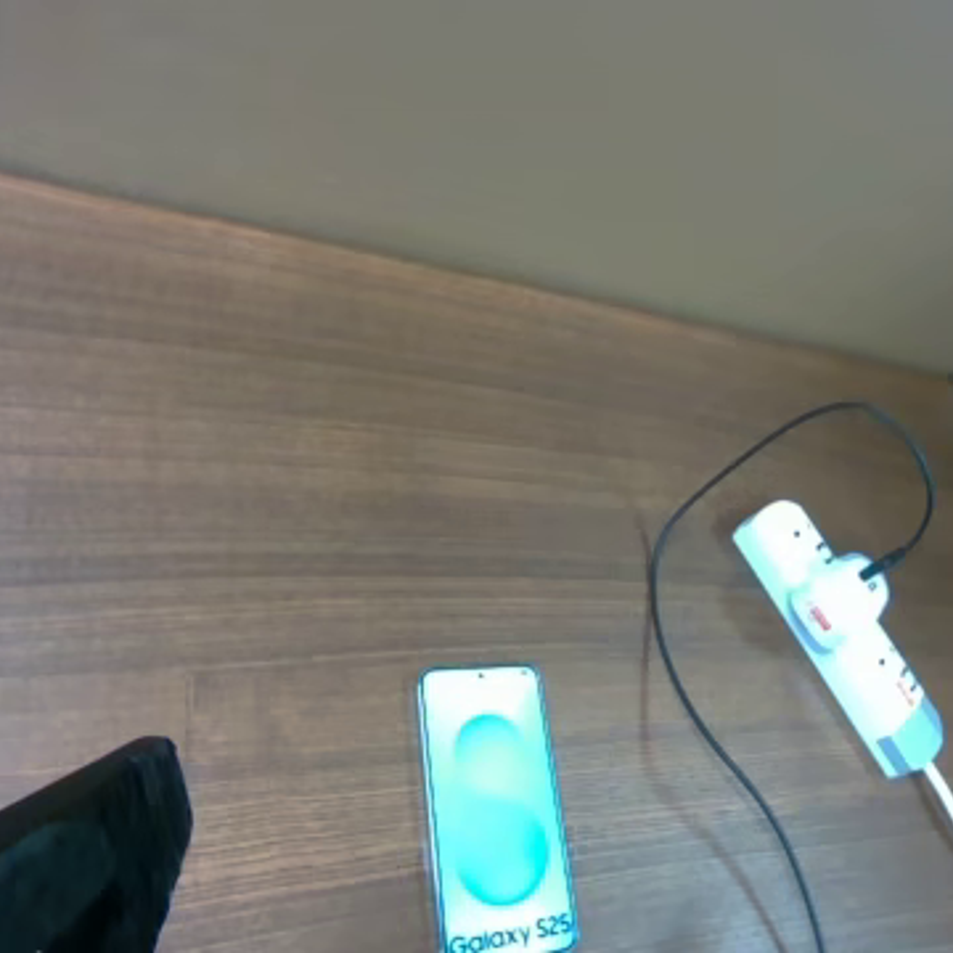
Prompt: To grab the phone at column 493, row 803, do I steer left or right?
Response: Left.

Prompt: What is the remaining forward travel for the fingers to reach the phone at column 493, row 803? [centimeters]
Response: 25.3 centimeters.

